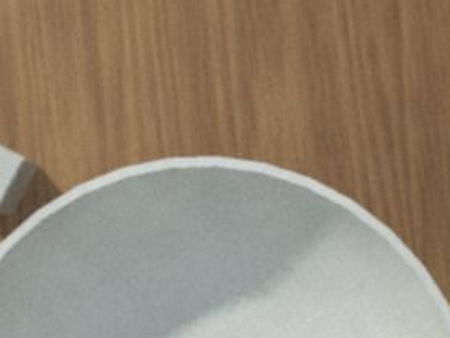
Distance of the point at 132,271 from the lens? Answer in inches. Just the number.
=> 10.2
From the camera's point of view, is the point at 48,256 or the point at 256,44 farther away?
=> point at 256,44
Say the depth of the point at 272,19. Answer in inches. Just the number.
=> 11.0
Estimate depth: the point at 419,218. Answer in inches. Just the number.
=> 10.7
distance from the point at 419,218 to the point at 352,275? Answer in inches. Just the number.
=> 1.7
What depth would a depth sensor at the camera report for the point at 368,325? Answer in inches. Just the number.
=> 9.9
